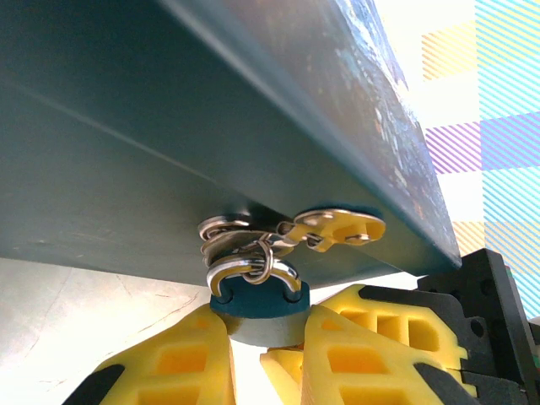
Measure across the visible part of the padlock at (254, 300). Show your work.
True span: about 2.5 cm
Endpoints: (212, 295), (309, 308)
Apparent span = sqrt((309 - 212)^2 + (308 - 295)^2) = 98 px
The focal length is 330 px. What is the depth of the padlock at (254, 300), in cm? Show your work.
Depth = focal length * true span / apparent span = 330 * 2.5 / 98 = 8.4 cm
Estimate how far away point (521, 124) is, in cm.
53.6
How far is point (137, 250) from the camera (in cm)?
9.5
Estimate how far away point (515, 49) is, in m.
0.537
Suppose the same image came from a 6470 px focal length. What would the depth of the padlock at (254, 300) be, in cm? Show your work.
Depth = focal length * true span / apparent span = 6470 * 2.5 / 98 = 165.1 cm
